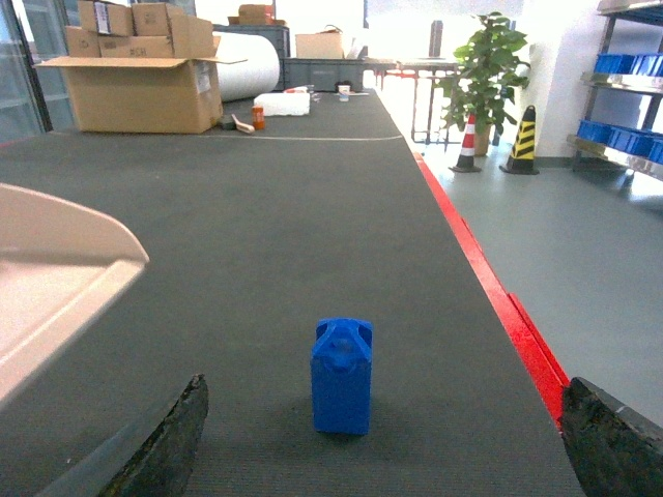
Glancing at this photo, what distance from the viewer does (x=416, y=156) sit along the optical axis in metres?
1.097

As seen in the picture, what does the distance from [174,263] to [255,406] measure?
325 mm

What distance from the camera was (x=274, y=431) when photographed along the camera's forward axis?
33.6 centimetres

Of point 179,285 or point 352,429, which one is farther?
point 179,285

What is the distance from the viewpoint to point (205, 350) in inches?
16.90

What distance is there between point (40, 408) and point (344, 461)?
252 millimetres

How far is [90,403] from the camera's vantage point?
0.349m

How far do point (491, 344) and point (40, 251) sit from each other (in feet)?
1.377

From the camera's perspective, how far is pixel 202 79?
136.4 cm

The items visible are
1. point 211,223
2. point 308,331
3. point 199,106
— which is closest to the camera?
point 308,331

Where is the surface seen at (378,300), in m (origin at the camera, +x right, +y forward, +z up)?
(0.049, 0.524, -0.055)

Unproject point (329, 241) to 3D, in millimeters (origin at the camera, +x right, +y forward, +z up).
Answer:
(-16, 687, 26)

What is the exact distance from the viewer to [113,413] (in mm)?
348

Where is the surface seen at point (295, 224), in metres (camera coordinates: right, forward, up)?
(-0.079, 0.757, 0.060)

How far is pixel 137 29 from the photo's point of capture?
4.247 feet

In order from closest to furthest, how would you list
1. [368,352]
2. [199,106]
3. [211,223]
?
[368,352], [211,223], [199,106]

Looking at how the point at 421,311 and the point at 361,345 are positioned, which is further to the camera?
the point at 421,311

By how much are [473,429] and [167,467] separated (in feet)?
1.020

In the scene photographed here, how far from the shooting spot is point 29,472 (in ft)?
1.010

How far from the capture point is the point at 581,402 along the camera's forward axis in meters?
0.089

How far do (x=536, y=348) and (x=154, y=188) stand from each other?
820 millimetres

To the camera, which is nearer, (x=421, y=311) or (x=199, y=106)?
(x=421, y=311)

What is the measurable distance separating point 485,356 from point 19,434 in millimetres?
413
